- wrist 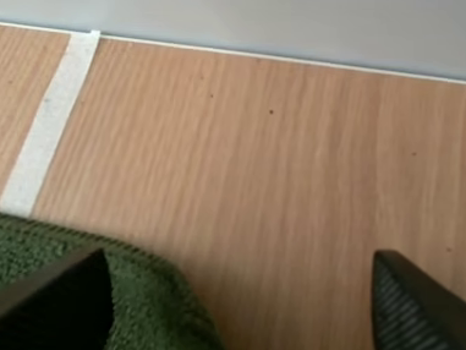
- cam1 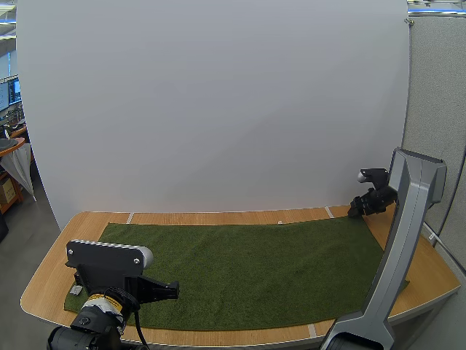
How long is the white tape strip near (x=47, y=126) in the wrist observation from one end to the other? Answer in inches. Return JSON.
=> {"result_in": 2.6}
